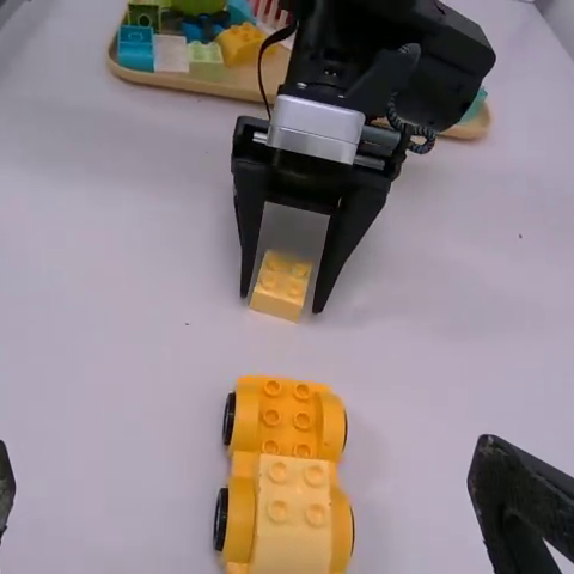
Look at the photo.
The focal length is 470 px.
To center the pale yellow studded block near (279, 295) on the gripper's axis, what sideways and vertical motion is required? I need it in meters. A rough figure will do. 0.02 meters right, 0.05 meters down
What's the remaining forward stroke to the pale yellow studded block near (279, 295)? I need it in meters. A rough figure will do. about 0.19 meters
